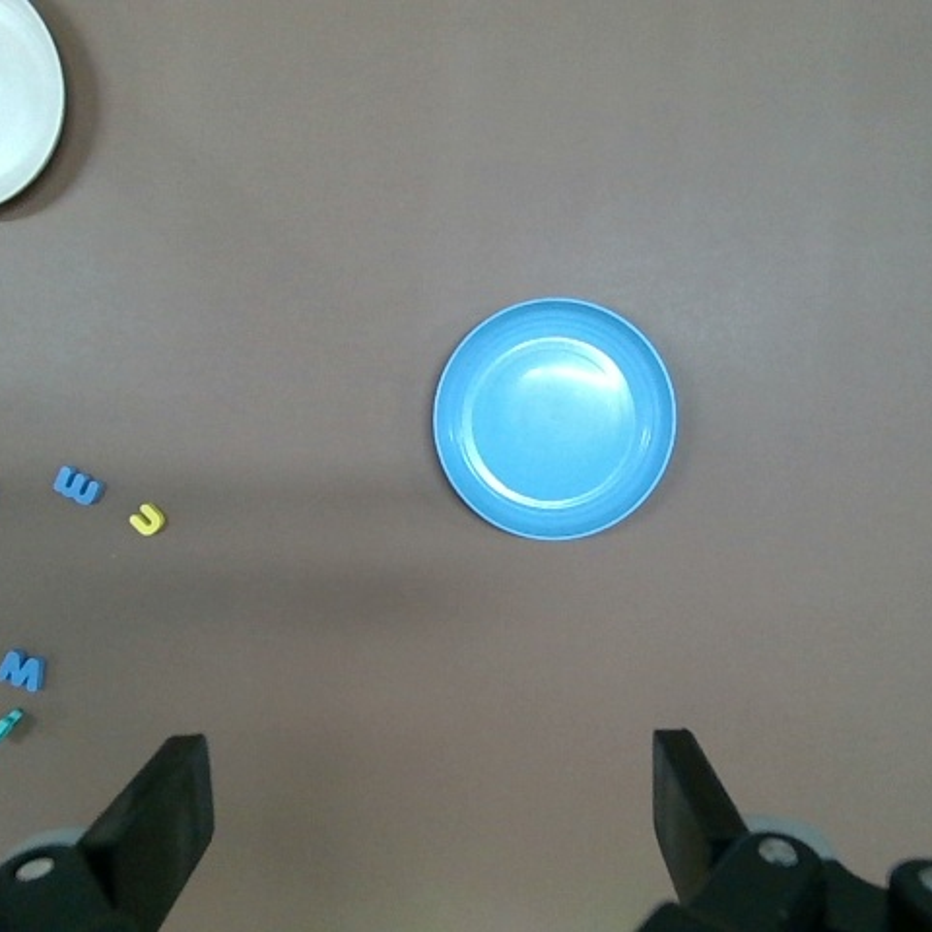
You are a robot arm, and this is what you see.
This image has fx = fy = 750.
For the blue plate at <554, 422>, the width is 19 cm.
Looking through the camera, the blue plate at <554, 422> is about 63 cm away.
